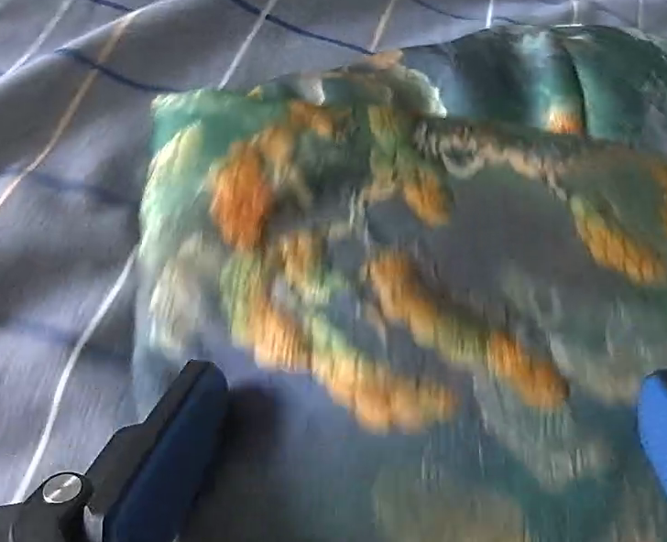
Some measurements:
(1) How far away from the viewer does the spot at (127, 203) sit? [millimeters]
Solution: 167 mm
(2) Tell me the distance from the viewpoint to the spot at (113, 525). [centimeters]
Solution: 7 cm
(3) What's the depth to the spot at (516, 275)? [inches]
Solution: 5 in
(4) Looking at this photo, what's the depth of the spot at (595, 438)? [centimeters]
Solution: 10 cm
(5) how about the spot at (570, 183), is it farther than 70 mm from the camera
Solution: Yes
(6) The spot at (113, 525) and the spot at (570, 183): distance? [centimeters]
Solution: 13 cm
